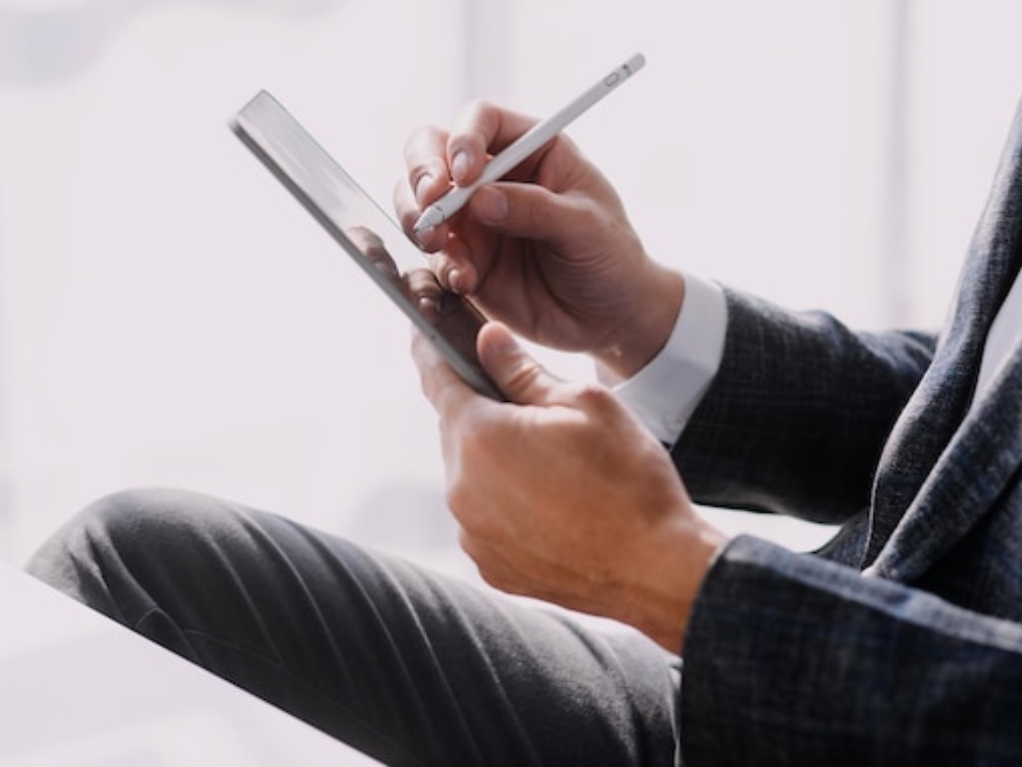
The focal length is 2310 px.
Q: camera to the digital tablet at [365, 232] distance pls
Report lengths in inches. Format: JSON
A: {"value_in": 45.0}
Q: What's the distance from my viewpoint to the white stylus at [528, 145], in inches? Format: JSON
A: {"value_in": 49.1}
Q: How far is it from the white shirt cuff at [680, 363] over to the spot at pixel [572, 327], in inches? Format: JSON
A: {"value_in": 2.8}
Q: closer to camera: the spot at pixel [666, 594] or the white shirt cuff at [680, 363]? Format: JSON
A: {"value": "spot at pixel [666, 594]"}
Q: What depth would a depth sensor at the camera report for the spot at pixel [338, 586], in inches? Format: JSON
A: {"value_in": 46.8}
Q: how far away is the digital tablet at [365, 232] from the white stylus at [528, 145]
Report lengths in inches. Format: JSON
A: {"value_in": 5.7}
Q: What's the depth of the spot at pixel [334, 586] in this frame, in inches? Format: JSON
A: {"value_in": 46.8}
